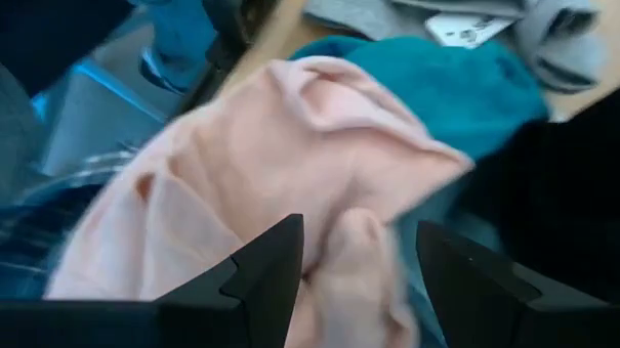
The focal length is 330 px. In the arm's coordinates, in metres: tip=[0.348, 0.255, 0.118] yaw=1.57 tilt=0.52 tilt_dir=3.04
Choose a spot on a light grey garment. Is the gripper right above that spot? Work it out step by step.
Light grey garment: at (561, 49)
Where the gripper would land: (358, 242)
Offset right in the picture ≈ 0.134 m
Offset up in the picture ≈ 0.112 m
Picture right, in the arm's axes = (cos(yaw), sin(yaw)) = (cos(1.57), sin(1.57)) = (0.001, 1.000)
Picture up, in the arm's axes = (-sin(yaw), cos(yaw)) = (-1.000, 0.001)
Move = offset right · picture right + offset up · picture up = 0.134 · (0.001, 1.000) + 0.112 · (-1.000, 0.001) = (-0.112, 0.134) m
New position = tip + move = (0.348, 0.255) + (-0.112, 0.134) = (0.236, 0.389) m
Length of the move = √((-0.112)² + 0.134²) = 0.175 m
Lined up (within 0.02 m)? 0.175 ≥ 0.02, so no
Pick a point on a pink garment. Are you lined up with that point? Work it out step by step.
Pink garment: at (308, 146)
Where the gripper would land: (358, 242)
Offset right in the picture ≈ -0.016 m
Offset up in the picture ≈ 0.035 m
Picture right, in the arm's axes = (cos(yaw), sin(yaw)) = (cos(1.57), sin(1.57)) = (0.001, 1.000)
Picture up, in the arm's axes = (-sin(yaw), cos(yaw)) = (-1.000, 0.001)
Move = offset right · picture right + offset up · picture up = -0.016 · (0.001, 1.000) + 0.035 · (-1.000, 0.001) = (-0.035, -0.016) m
New position = tip + move = (0.348, 0.255) + (-0.035, -0.016) = (0.313, 0.239) m
Length of the move = √((-0.035)² + (-0.016)²) = 0.038 m
Lined up (within 0.02 m)? 0.038 ≥ 0.02, so no
